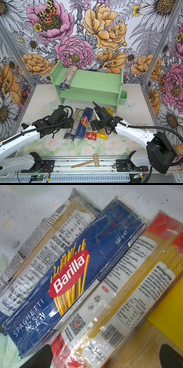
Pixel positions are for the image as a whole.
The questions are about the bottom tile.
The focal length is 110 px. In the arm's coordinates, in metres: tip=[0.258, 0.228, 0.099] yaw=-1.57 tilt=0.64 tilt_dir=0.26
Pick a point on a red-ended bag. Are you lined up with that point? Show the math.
Red-ended bag: pixel (135, 285)
Going straight down, the gripper lands at: (112, 334)
Offset right in the picture ≈ 0.032 m
Offset up in the picture ≈ 0.060 m
Picture right, in the arm's axes = (cos(yaw), sin(yaw)) = (cos(-1.57), sin(-1.57)) = (0.001, -1.000)
Picture up, in the arm's axes = (-sin(yaw), cos(yaw)) = (1.000, 0.001)
Move = offset right × picture right + offset up × picture up = 0.032 × (0.001, -1.000) + 0.060 × (1.000, 0.001) = (0.060, -0.032) m
Target = tip + move = (0.258, 0.228) + (0.060, -0.032) = (0.318, 0.196) m
Length of the move = √(0.060² + (-0.032)²) = 0.068 m
Lined up (within 0.02 m)? 0.068 ≥ 0.02, so no
